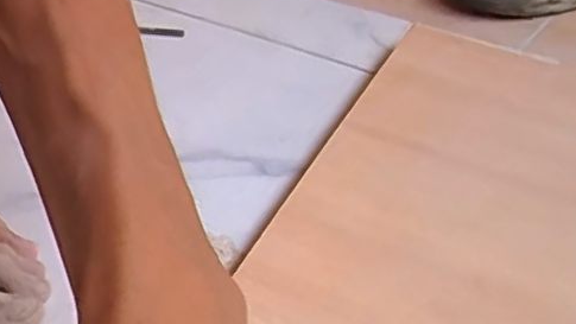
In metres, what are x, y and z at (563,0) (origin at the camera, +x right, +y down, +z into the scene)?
(0.297, -0.175, 0.770)

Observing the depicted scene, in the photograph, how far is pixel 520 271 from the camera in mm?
413

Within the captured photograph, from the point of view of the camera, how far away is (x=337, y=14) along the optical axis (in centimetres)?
72.1

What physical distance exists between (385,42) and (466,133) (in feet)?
0.598

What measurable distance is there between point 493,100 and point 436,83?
1.79 inches

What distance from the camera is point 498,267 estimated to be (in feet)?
1.356

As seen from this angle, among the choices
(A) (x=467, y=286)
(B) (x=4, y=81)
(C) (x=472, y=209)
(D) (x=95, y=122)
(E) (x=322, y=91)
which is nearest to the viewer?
(D) (x=95, y=122)

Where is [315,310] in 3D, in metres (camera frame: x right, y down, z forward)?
(0.015, 0.082, 0.375)

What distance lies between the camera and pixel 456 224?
1.432 ft

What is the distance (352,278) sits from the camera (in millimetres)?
393

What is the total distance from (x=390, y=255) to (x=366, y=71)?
0.245 metres

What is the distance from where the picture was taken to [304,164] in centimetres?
50.4

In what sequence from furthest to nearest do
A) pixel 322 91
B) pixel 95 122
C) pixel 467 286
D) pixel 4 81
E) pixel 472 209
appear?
pixel 322 91 → pixel 472 209 → pixel 467 286 → pixel 4 81 → pixel 95 122

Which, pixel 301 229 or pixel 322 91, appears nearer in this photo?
pixel 301 229

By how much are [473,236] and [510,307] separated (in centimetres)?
5.5

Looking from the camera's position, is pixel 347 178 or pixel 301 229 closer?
pixel 301 229

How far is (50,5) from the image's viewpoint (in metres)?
0.228

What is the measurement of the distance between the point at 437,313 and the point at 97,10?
25.0cm

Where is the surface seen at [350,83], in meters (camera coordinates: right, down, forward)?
(0.054, -0.069, 0.607)

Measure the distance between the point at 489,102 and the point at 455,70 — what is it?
4.4 centimetres

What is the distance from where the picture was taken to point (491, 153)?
0.488 metres

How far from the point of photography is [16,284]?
378 millimetres

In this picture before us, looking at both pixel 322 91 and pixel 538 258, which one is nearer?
pixel 538 258
